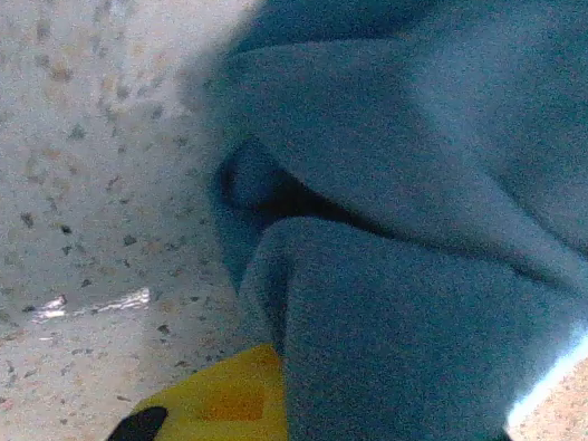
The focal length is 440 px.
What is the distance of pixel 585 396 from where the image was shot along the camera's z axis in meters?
0.267

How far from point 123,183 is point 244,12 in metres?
0.045

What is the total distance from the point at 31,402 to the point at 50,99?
68 mm

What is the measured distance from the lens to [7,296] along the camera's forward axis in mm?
90

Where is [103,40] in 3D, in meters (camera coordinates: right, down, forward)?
(-0.036, -0.034, 0.081)

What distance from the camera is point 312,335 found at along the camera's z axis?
6.6cm

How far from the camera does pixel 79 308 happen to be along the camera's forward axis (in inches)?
3.86

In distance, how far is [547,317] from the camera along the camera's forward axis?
6.8 centimetres

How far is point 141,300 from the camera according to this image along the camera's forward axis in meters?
0.104

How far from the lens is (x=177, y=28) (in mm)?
86

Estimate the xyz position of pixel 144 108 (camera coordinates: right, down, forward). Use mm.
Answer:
(-31, -23, 89)

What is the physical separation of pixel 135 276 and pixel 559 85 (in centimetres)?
10.2

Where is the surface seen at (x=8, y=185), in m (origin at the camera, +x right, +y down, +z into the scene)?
(-0.054, -0.007, 0.083)

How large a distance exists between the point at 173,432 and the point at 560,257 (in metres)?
0.070

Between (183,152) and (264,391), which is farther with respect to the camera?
(183,152)

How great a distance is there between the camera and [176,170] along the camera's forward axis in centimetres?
9.7

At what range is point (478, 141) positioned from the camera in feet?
0.269

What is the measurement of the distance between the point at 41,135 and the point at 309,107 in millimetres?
51

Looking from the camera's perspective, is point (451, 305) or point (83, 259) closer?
point (451, 305)

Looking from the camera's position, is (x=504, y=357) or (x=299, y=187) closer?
(x=504, y=357)

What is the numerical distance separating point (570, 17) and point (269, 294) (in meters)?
0.087
